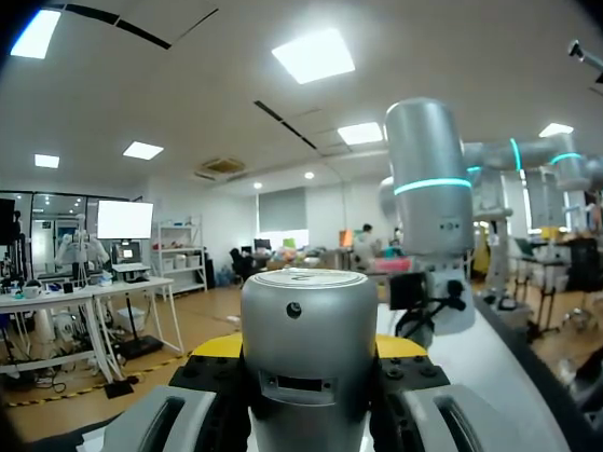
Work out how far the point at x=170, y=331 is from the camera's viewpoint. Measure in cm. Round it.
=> 225 centimeters.
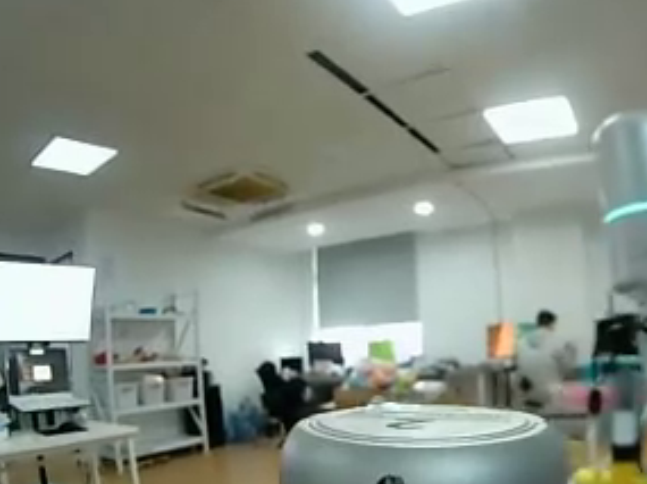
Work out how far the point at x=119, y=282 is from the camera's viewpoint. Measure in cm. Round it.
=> 487 centimeters.
